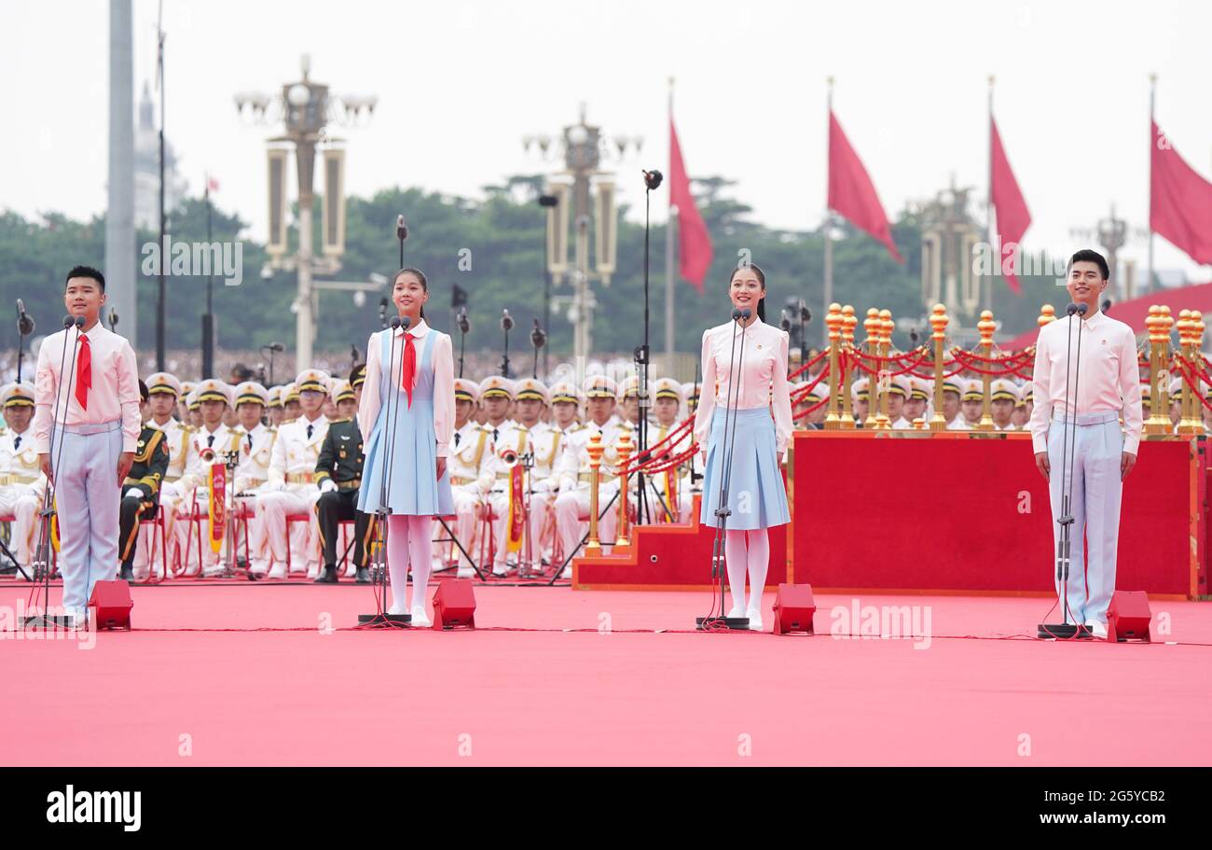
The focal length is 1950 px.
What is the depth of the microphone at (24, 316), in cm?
1398.4
